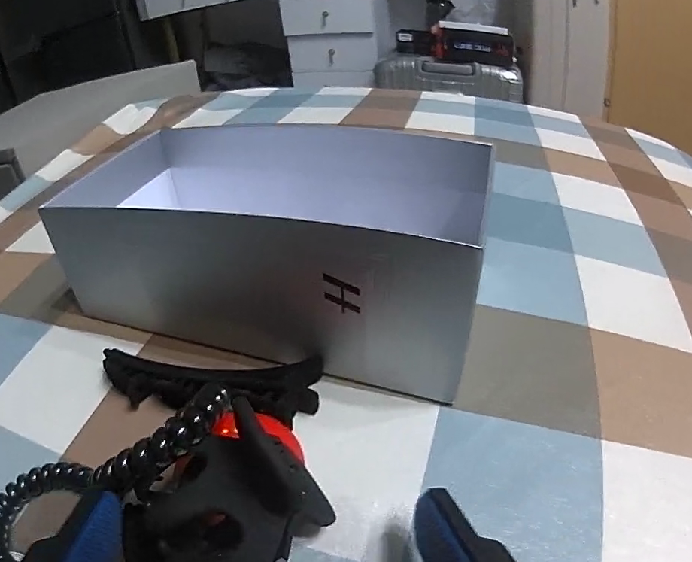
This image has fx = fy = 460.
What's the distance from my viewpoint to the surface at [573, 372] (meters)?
0.171 m

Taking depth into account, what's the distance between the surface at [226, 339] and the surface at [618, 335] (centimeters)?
17.6 cm

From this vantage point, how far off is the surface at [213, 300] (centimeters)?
17.0 cm

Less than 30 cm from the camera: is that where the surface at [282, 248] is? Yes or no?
yes

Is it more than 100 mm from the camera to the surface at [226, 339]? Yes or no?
yes

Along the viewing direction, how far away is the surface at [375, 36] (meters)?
1.537 m

